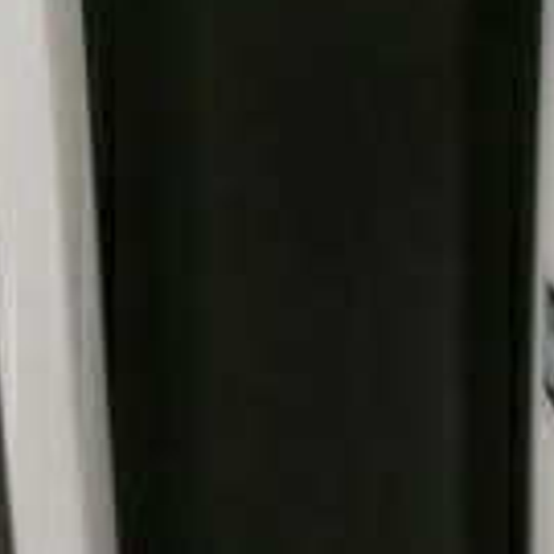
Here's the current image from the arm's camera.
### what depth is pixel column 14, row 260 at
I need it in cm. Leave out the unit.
20.2

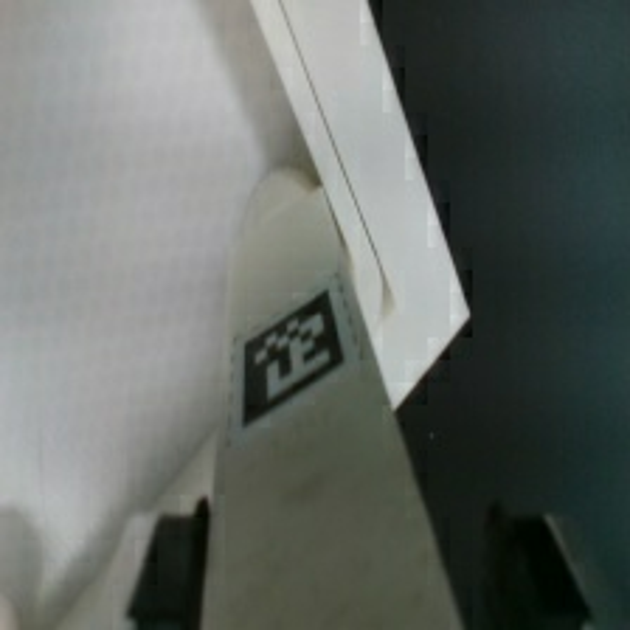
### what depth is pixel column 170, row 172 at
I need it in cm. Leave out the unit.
15.9

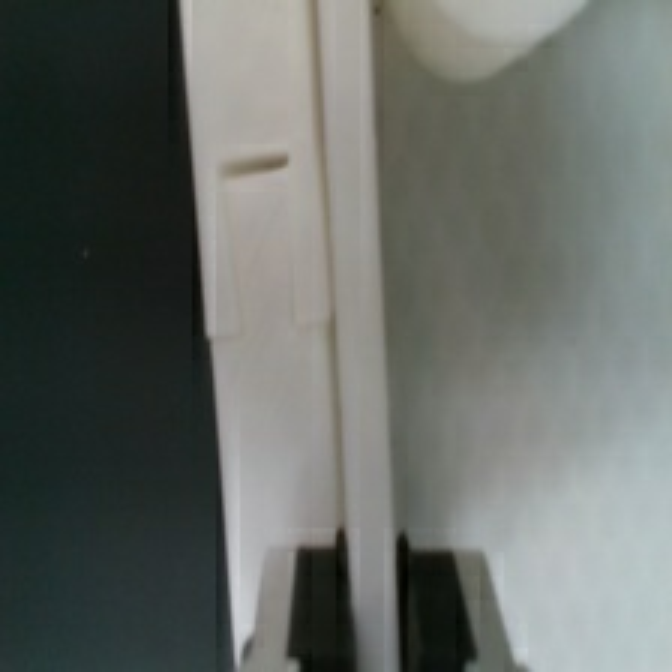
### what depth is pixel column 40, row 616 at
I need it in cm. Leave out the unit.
12.6

